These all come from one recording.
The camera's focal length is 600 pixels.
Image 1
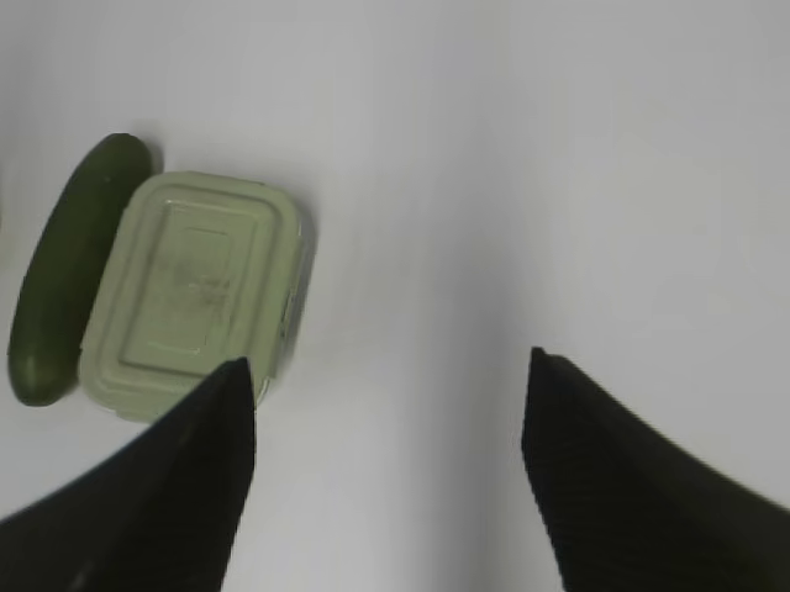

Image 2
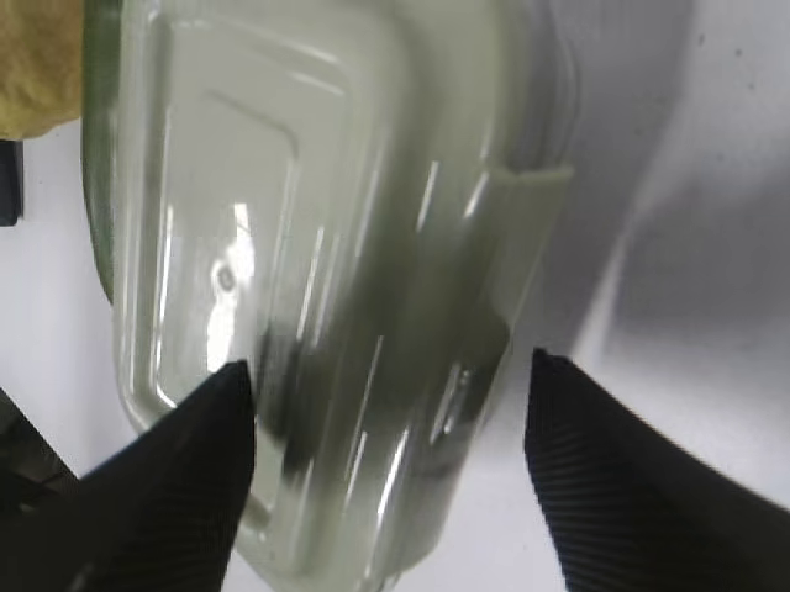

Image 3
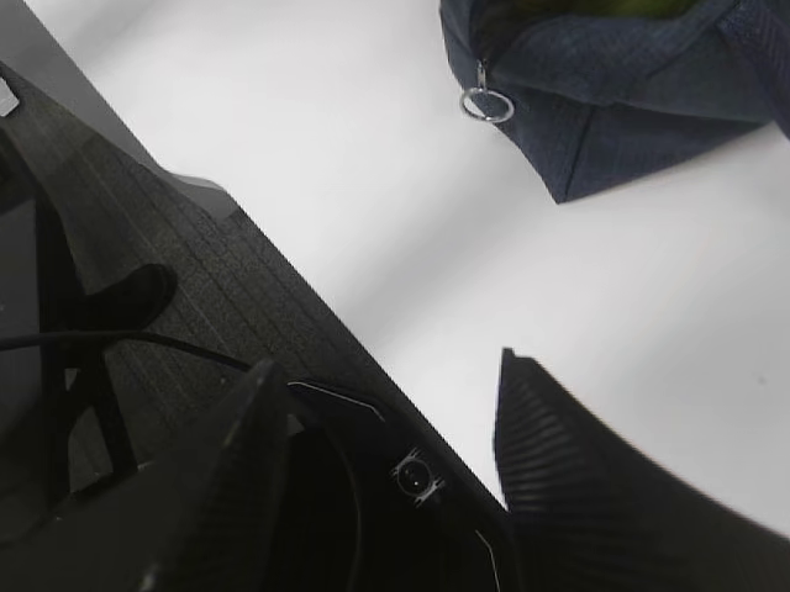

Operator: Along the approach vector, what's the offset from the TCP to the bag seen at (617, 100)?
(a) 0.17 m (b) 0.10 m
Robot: (a) 0.17 m
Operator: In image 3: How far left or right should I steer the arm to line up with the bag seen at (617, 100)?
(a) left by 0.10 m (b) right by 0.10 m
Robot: (b) right by 0.10 m
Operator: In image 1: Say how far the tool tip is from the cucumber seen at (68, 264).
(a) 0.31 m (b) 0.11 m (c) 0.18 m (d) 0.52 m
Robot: (a) 0.31 m
